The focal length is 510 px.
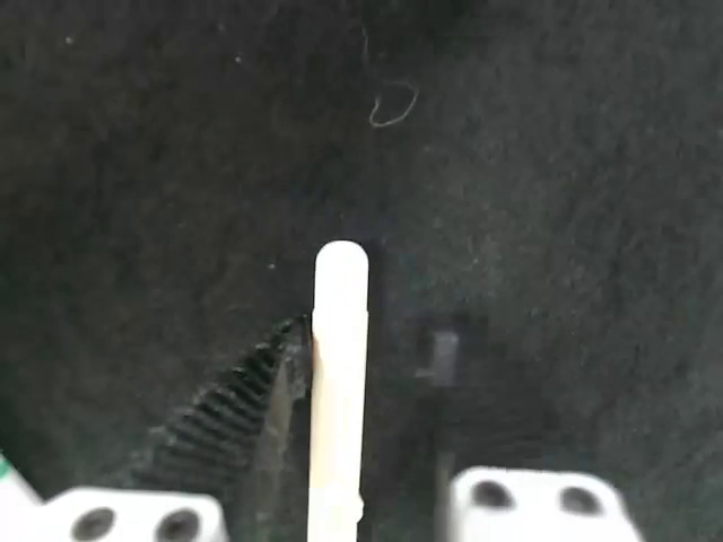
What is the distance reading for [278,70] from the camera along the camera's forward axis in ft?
0.357

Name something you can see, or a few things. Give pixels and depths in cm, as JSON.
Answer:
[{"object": "white stick", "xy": [338, 372], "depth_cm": 12.7}]

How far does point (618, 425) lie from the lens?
143mm

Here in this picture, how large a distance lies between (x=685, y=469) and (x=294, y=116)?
0.147m

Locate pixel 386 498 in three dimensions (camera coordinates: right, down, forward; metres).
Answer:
(0.005, 0.063, 0.142)

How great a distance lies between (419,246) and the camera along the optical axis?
0.408 ft

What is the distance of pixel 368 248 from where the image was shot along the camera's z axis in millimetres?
123

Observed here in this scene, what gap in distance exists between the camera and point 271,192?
0.378 ft

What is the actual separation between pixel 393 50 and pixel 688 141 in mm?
76

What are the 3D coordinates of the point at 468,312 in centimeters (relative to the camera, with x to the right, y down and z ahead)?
(2.5, 1.0, 13.1)

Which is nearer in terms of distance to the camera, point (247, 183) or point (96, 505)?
point (96, 505)

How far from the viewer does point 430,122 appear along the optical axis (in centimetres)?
11.6

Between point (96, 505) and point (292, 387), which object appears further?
point (292, 387)

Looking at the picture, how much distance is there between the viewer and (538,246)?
128 mm

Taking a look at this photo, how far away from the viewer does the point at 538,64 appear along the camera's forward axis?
0.117m

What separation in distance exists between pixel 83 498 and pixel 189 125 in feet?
0.241

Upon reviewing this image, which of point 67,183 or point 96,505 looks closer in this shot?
point 96,505

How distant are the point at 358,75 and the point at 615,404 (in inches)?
4.35
